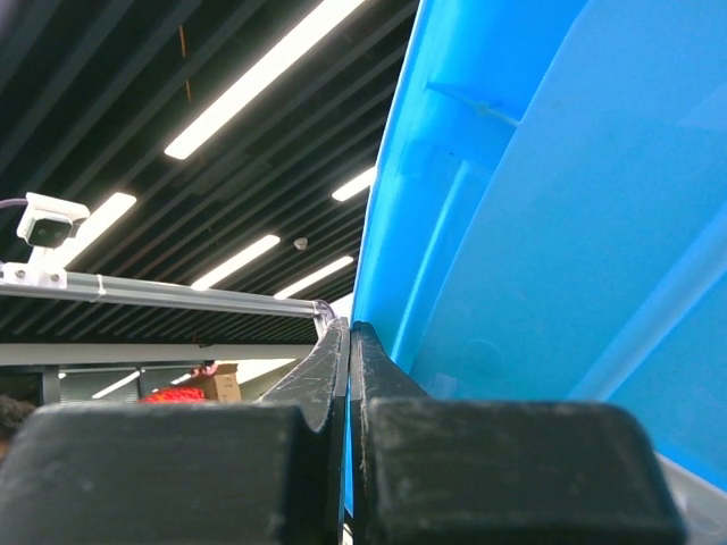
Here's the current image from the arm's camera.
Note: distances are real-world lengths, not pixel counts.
The spot at pixel (183, 268) lies at a distance from the spot at pixel (231, 47) of about 1.78 m.
The spot at pixel (523, 480) lies at a distance from the spot at pixel (275, 208) of about 2.92 m.
The spot at pixel (176, 39) lies at a distance from the spot at pixel (61, 296) of about 1.39 m.
From the lens, the spot at pixel (231, 47) is about 1.76 m away.
The distance between the lens and the spot at pixel (234, 239) is 3.03 m.
Seen from the camera, of the spot at pixel (275, 208) and the spot at pixel (61, 296) the further one is the spot at pixel (275, 208).
Looking through the camera, the spot at pixel (183, 268) is about 3.14 m away.
The spot at pixel (176, 39) sits 1.63 m from the camera.
